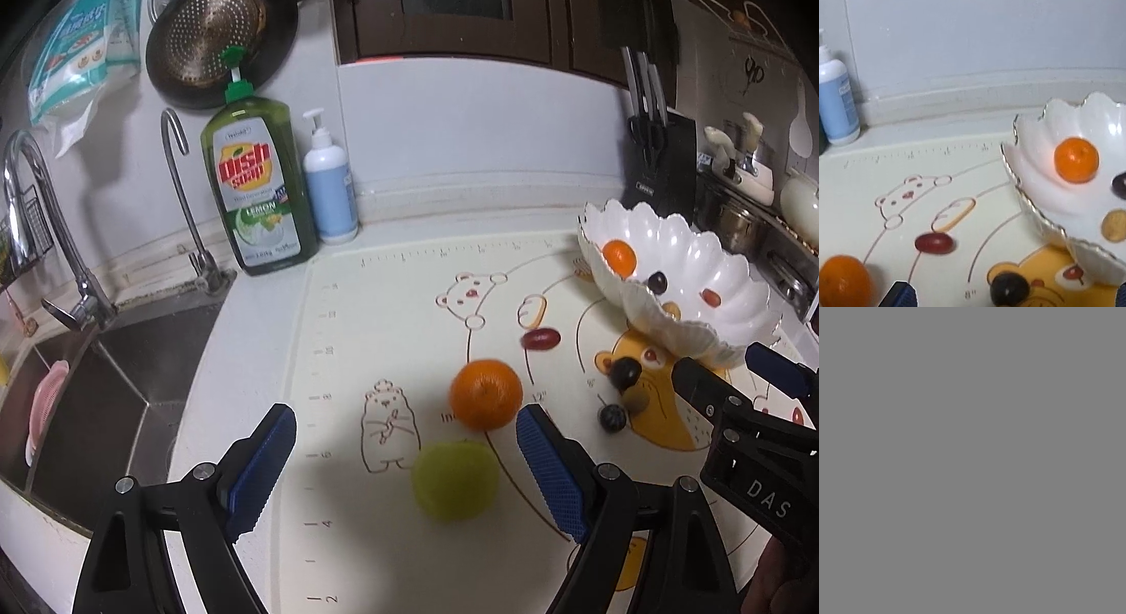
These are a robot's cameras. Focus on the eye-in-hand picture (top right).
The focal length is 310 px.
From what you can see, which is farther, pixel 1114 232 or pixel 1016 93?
pixel 1016 93

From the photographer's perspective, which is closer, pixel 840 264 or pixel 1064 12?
pixel 840 264

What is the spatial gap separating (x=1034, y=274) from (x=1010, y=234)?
5.0cm

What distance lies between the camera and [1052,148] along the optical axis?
1.061 ft

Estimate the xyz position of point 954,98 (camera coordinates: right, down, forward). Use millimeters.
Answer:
(-31, -92, 506)

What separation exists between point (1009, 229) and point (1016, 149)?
0.073 m

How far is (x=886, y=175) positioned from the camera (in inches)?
14.74

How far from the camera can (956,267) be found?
0.787ft

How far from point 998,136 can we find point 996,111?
0.092 meters

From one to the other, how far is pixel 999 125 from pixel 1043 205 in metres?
0.222

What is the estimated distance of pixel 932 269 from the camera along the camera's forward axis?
24.0 cm

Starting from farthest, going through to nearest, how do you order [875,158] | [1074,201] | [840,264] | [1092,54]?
[1092,54], [875,158], [1074,201], [840,264]

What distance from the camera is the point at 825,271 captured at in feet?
0.654

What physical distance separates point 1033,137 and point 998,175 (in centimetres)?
6.5

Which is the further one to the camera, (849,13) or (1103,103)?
(849,13)

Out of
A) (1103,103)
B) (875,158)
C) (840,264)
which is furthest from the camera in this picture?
(875,158)

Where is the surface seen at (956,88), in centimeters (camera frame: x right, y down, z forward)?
(-2.8, -10.8, 50.2)

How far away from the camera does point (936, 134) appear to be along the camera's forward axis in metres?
0.459

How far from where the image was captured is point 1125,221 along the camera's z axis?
219 millimetres

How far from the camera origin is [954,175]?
0.356m

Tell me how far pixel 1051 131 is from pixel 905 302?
0.874 ft

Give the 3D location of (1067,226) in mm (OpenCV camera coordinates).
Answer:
(81, 62, 249)
